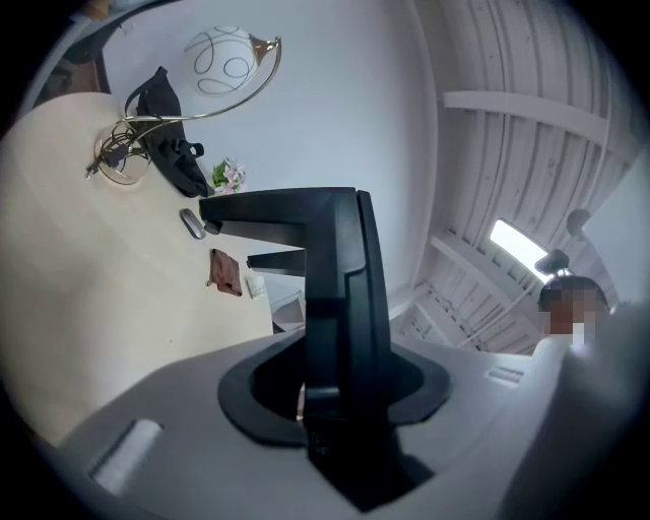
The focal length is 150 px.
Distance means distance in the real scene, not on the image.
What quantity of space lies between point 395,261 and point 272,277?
5.513 feet

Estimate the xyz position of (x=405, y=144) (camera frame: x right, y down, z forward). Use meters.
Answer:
(0.707, -1.036, 1.119)

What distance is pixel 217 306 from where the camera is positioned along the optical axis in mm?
369

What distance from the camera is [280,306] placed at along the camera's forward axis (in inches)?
75.05

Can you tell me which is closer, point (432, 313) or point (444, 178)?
point (444, 178)

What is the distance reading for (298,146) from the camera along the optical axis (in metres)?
0.937

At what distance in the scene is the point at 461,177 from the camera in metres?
1.297

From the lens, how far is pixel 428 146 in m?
1.174

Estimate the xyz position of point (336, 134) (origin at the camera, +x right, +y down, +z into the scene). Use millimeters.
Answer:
(64, -913, 949)

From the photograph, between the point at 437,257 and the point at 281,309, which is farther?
the point at 437,257

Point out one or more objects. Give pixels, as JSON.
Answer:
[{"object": "telephone", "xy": [329, 265]}]

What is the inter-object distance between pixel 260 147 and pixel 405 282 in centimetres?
288.3

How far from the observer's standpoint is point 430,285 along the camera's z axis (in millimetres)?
2735

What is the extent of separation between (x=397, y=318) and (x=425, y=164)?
10.810ft

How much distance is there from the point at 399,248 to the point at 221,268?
2029 millimetres

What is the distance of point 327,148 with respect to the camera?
1.003 metres

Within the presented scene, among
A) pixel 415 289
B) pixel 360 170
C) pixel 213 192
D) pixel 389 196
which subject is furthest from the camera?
pixel 415 289

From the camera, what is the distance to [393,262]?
6.980 ft
